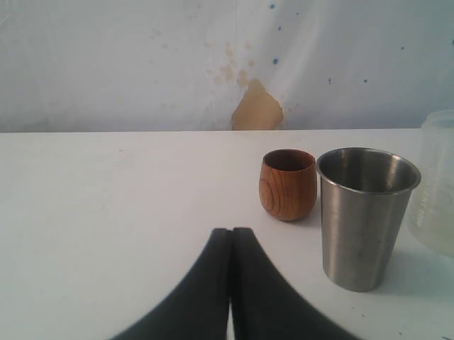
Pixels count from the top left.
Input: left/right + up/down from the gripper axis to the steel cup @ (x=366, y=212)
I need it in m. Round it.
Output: Right: 0.12m, then down: 0.08m
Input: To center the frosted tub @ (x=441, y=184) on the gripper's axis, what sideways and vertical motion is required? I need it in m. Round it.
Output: Right: 0.22m, then down: 0.08m
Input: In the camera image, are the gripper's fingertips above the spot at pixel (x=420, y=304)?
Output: Yes
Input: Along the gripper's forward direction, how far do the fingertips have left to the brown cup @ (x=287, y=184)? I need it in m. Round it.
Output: 0.27m
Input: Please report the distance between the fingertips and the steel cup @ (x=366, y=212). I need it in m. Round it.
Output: 0.21m
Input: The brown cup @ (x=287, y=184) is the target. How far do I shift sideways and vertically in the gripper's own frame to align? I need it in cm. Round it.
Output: Right: 7cm, then down: 10cm
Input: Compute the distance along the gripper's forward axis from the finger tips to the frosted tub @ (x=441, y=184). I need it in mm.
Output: 228mm
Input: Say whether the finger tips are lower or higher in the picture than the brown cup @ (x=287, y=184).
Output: Lower
